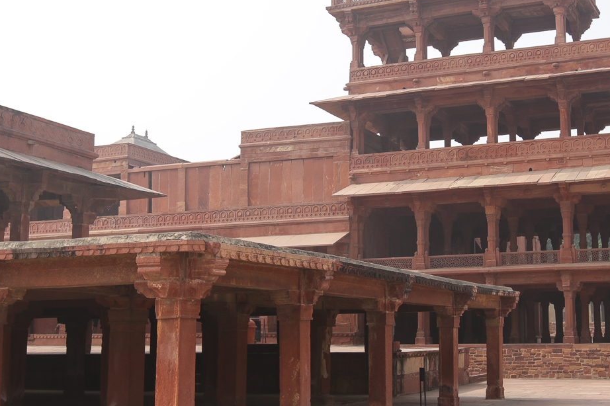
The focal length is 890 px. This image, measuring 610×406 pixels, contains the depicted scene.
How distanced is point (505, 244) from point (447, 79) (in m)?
11.3

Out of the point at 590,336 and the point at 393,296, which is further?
the point at 590,336

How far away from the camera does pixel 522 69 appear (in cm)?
3082

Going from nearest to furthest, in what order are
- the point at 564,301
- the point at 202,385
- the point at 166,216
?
1. the point at 202,385
2. the point at 564,301
3. the point at 166,216

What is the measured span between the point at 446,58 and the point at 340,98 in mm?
4180

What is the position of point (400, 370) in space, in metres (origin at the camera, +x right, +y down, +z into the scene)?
(2.27, 3.97, 20.87)

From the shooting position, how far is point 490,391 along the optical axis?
63.7 feet

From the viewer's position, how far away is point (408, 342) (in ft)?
108

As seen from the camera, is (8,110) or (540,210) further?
(540,210)

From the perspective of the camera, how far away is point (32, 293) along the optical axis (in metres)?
13.9

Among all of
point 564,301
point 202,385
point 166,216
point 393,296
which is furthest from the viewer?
point 166,216

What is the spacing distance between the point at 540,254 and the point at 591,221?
199 inches

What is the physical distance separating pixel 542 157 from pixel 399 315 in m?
7.91

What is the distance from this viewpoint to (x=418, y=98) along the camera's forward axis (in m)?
32.0

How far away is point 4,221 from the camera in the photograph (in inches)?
920

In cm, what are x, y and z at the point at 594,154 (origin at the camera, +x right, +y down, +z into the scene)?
(944, -159, 2825)

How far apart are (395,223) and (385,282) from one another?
20.4 meters

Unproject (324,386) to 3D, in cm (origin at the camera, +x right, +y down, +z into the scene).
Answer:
(43, 394, 1906)

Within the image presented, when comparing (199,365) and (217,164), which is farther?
(217,164)

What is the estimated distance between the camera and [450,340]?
17.0 metres

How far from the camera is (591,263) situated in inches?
1060

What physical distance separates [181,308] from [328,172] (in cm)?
2425

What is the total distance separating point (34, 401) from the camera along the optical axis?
21.5 m
